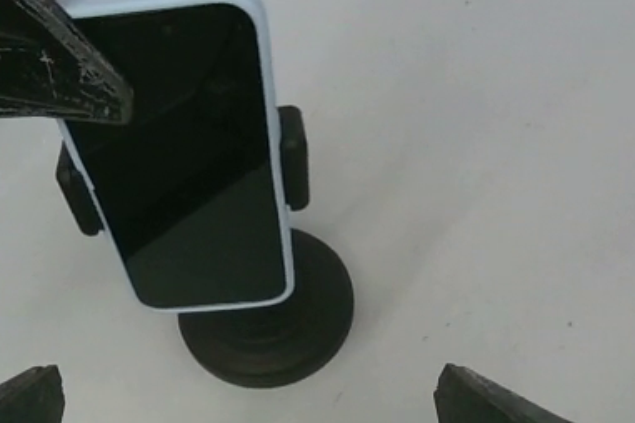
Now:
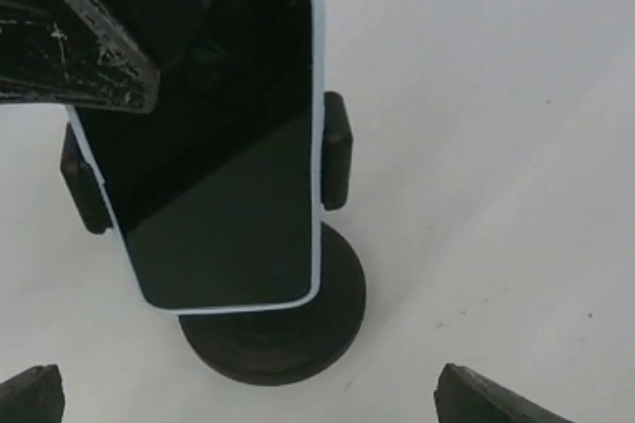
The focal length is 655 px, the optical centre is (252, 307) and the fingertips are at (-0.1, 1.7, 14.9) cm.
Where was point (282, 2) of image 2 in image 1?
[232, 28]
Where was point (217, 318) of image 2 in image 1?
[208, 319]
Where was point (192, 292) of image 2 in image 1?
[180, 290]
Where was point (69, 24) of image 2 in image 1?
[54, 50]
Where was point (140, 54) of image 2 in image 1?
[116, 74]
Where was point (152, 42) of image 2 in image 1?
[129, 66]
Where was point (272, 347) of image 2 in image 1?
[264, 350]
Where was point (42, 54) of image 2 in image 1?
[33, 75]
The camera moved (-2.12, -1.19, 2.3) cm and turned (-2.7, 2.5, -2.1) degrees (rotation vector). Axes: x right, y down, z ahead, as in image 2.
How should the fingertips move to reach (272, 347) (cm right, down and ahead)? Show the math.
In image 1: (264, 350)
Lens distortion: small
With the camera's turn undone = (264, 350) rotated by (2.7, -2.5, 2.1) degrees = (234, 319)
Shift in x = 234 − 272 = -38 px
Pixels from centre = 234 − 252 = -18 px
Depth = (focal length × move right − pixels from centre × move ahead) ÷ shift = (655 × (-2.12) − (-18) × 2.3) ÷ (-38) = (-1388.6 − (-41.4)) ÷ (-38) = -1347.2 ÷ (-38) = 35.5 cm
Right of the camera = (x − centre x) × depth ÷ focal length = (272 − 252) × 35.5 ÷ 655 = 1.1 cm
Down from the camera = (y − centre y) × depth ÷ focal length = (347 − 307) × 35.5 ÷ 655 = 2.2 cm
Offset = (right, down, depth) − fingertips = (1.1, 2.2, 35.5) − (-0.1, 1.7, 14.9) = (1.2, 0.5, 20.6) cm
Would closing now pinch that exact spot? no
